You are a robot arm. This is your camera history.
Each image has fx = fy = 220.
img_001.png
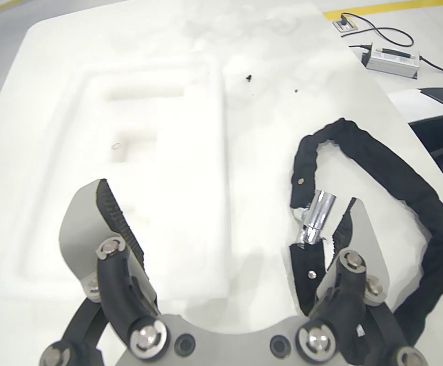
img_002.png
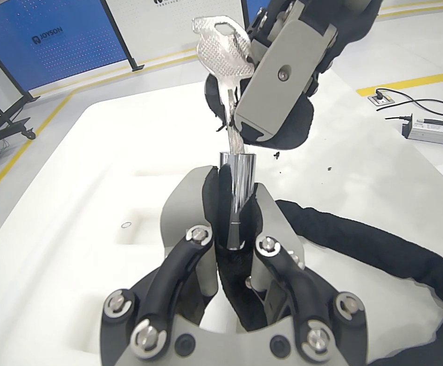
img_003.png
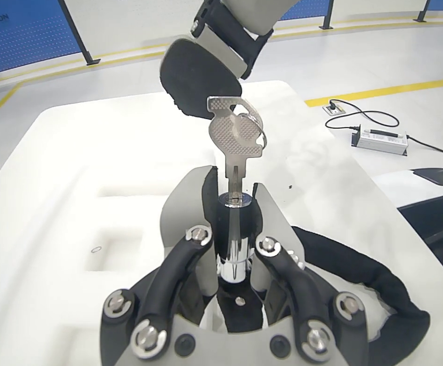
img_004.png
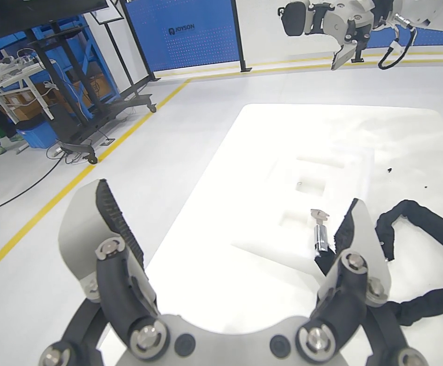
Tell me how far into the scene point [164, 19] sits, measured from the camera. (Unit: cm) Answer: 306.7 cm
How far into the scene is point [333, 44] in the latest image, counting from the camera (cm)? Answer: 264.4 cm
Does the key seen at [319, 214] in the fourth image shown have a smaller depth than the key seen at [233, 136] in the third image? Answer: no
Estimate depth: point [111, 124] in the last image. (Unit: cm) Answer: 260.2 cm
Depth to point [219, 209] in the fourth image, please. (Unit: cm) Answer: 45.1 cm
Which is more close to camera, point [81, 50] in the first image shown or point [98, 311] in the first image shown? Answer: point [98, 311] in the first image shown
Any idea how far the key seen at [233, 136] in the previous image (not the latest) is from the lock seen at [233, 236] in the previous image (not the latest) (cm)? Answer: 4.8 cm
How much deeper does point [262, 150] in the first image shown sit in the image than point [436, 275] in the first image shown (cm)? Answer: 10.0 cm
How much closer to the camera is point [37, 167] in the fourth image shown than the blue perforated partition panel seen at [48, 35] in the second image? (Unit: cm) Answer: 37.0 cm
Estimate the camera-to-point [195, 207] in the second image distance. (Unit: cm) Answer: 10.2 cm
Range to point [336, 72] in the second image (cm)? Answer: 175.6 cm
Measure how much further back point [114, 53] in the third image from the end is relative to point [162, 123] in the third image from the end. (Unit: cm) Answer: 231.0 cm
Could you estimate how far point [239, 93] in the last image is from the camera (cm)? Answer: 257.4 cm
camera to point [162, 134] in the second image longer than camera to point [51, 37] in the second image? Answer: no
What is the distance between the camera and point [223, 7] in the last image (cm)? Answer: 274.5 cm
